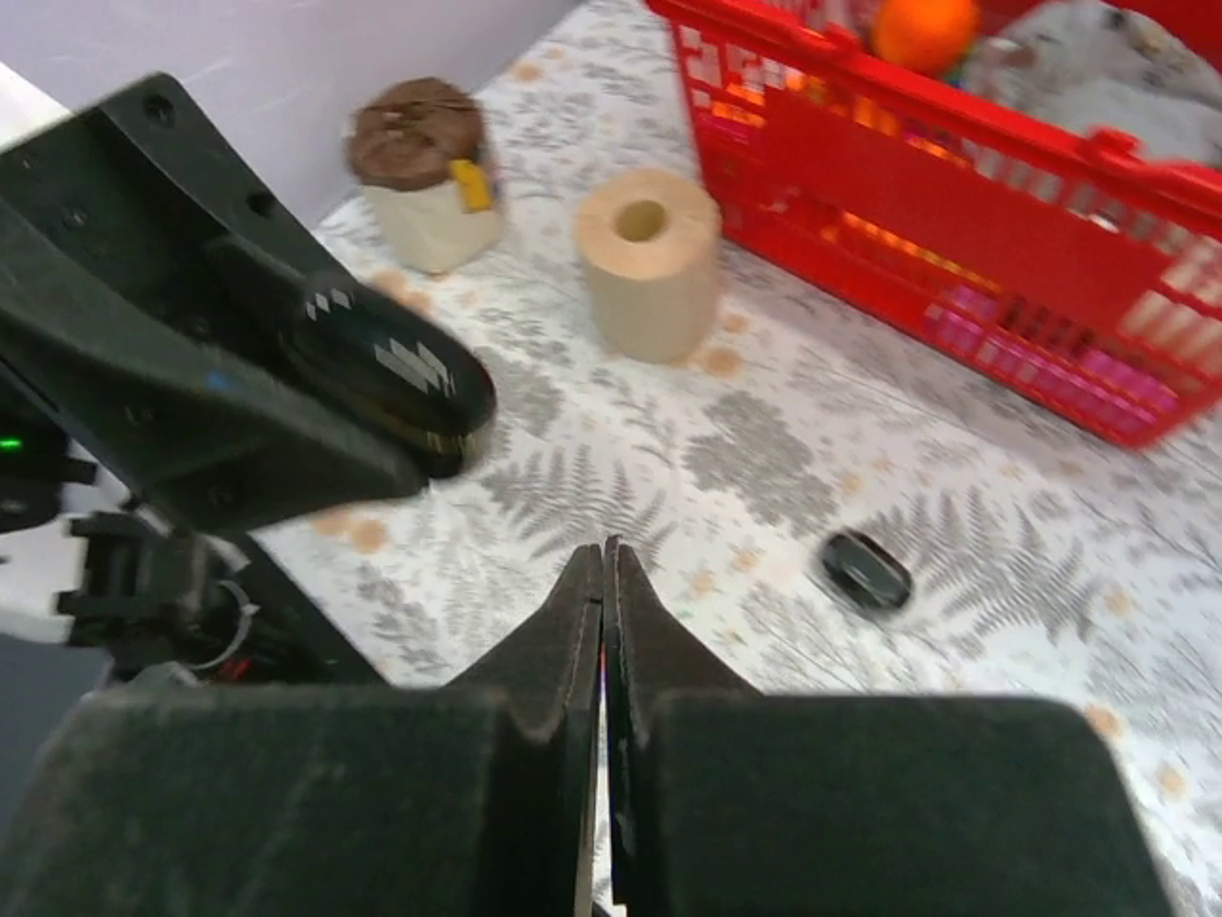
the tan tape roll at (646, 228) major axis length: 5.6 inches
real distance the red basket at (1054, 258) to the tan tape roll at (646, 228): 10.6 inches
farther from camera (the red basket at (1054, 258) vs the tan tape roll at (646, 228)): the tan tape roll
the lid at (422, 125) grip opening: 4.0 inches
the tan tape roll at (646, 228) width (real): 3.8 inches
